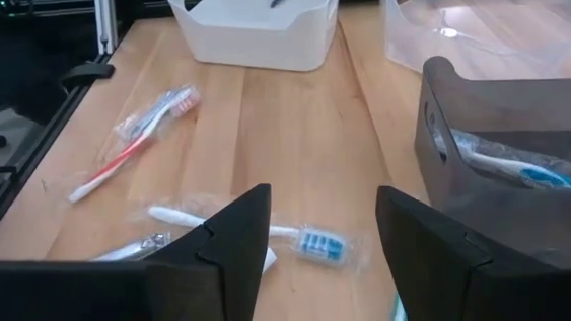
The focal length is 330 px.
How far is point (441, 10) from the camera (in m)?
0.502
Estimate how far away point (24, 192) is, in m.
0.294
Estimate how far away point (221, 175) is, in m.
0.296
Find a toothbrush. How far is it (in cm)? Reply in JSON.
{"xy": [184, 101], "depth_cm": 35.9}
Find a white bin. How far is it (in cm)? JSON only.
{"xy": [239, 32], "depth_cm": 38.4}
